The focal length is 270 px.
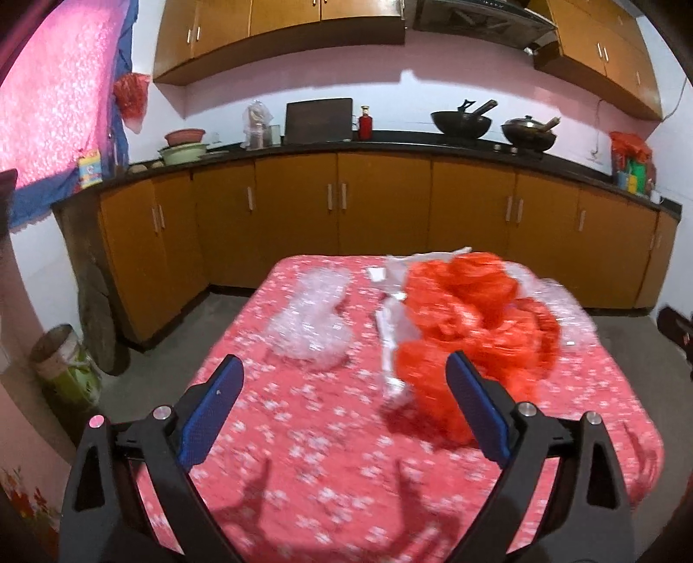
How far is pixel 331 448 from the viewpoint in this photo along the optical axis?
0.18 m

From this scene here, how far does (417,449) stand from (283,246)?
110.8 centimetres

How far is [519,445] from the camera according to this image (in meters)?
0.05

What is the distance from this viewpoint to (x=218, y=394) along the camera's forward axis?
83 mm

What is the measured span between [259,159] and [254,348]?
986 mm

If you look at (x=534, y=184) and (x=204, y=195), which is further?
(x=204, y=195)

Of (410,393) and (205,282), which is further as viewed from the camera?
(205,282)

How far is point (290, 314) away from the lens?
288mm

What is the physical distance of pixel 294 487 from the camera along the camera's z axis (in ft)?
0.49

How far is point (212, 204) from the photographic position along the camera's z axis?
3.796ft

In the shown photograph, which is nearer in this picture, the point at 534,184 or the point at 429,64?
the point at 534,184

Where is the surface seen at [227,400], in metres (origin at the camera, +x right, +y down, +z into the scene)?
(-0.046, 0.047, 0.090)

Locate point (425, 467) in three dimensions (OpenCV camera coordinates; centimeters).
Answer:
(6.1, 14.4, 16.3)

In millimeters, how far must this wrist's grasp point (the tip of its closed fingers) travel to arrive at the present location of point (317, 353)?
136

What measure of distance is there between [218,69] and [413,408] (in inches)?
82.89

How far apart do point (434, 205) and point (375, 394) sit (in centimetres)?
92.4

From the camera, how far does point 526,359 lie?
17.7cm

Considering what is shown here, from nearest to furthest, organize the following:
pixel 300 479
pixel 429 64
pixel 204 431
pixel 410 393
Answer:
pixel 204 431 → pixel 300 479 → pixel 410 393 → pixel 429 64

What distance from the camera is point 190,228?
1.16 metres

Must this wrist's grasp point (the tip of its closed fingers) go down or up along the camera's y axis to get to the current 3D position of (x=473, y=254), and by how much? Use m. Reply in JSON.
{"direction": "up", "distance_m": 0.057}

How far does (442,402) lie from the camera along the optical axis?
0.518ft

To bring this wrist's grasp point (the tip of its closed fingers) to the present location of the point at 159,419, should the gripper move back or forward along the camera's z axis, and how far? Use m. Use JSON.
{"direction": "back", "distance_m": 0.073}

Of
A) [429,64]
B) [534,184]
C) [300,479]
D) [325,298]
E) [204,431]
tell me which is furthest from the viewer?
[429,64]

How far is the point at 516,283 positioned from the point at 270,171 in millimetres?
1087

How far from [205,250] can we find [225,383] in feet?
4.59

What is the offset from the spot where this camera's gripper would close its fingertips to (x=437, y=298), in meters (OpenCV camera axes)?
(0.075, -0.021, 0.077)

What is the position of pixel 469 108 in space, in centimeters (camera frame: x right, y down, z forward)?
(71.5, -100.3, 118.2)
